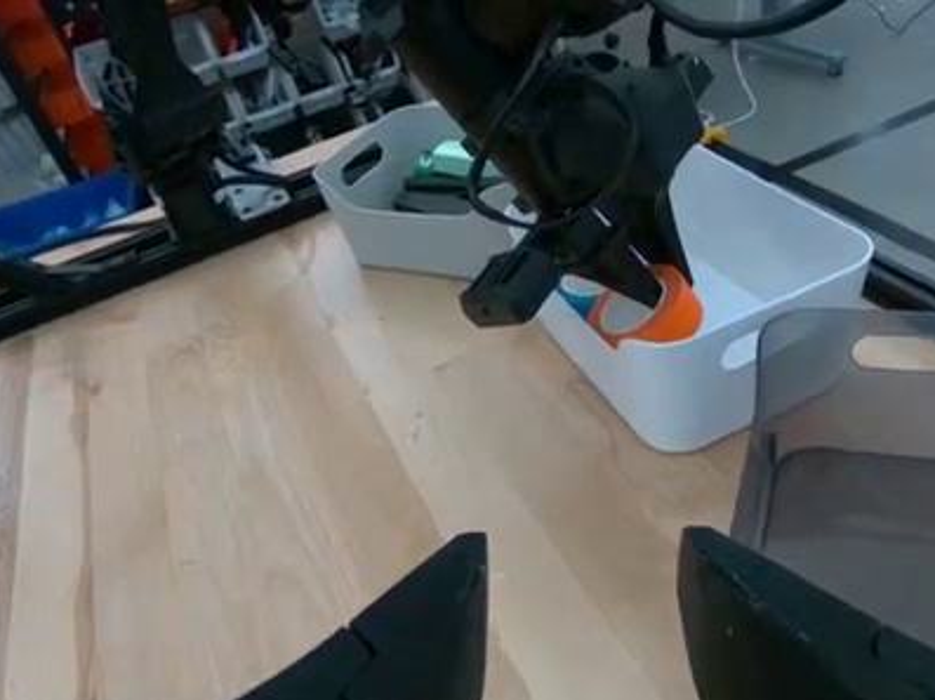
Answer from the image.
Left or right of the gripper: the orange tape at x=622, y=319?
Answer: Right.
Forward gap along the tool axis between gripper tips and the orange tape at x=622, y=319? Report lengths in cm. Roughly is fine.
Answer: About 31 centimeters.
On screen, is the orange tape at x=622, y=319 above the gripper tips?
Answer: Yes.
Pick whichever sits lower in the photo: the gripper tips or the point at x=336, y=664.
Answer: The point at x=336, y=664.
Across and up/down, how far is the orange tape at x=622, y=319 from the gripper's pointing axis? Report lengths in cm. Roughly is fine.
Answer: Right by 5 centimeters; down by 3 centimeters.
